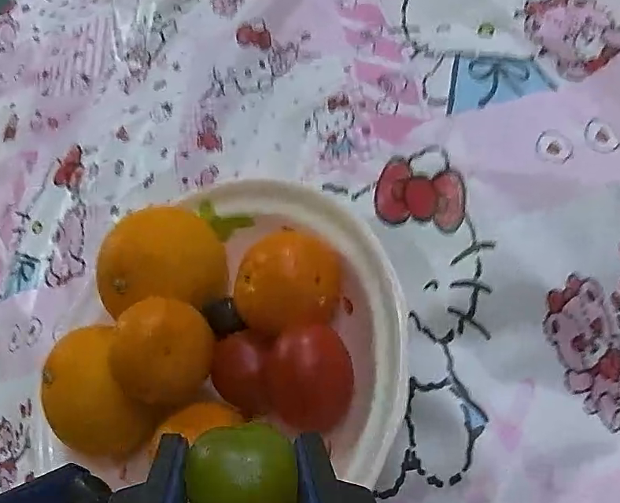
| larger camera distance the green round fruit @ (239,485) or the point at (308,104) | point at (308,104) |
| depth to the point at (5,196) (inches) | 14.8 |
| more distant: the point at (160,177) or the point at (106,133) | point at (106,133) |
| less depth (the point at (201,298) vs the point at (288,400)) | point at (288,400) |
